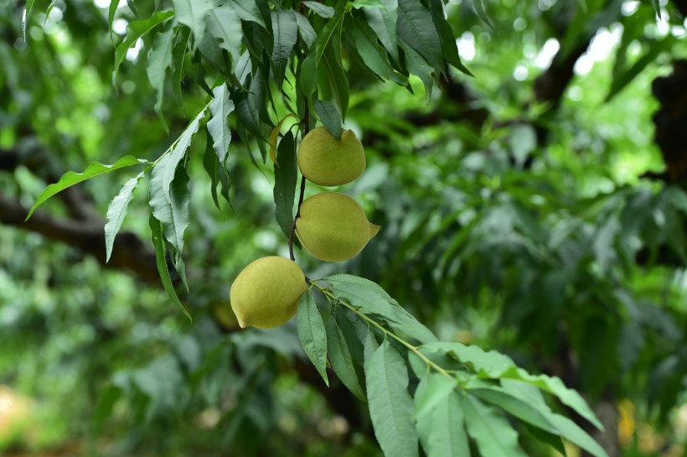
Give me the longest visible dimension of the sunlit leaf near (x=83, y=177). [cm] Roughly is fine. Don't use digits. eleven centimetres
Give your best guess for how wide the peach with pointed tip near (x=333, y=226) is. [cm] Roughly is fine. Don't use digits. six centimetres
